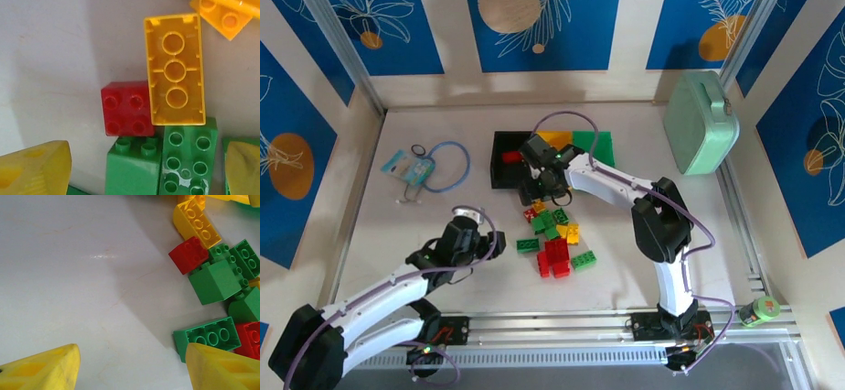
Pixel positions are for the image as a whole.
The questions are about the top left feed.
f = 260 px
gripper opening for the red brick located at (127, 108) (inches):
1.2
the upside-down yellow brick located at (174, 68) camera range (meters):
0.150
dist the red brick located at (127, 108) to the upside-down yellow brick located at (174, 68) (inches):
1.5
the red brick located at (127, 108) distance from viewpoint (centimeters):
15.9
